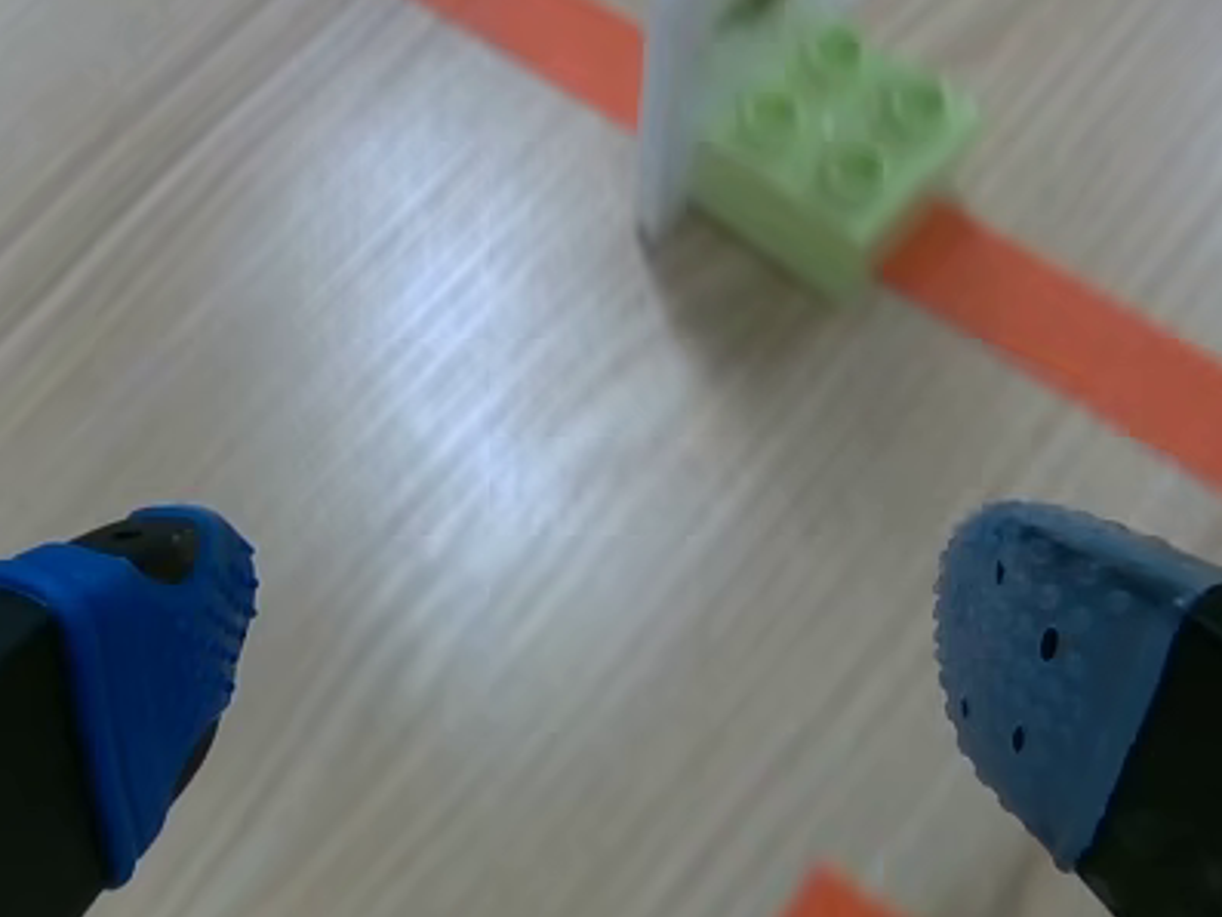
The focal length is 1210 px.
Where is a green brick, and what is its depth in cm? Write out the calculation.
Location: (829, 140)
Edge pixels: (744, 238), (870, 49)
Size in the image = √((870 − 744)² + (238 − 49)²) = 227 px
True size ≈ 3.5 cm
Depth = focal length × true size ÷ size in the image = 1210 × 3.5 ÷ 227 = 18.7 cm
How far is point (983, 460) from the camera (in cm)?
18.6
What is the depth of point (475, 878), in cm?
17.2
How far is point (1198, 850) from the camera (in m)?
0.09
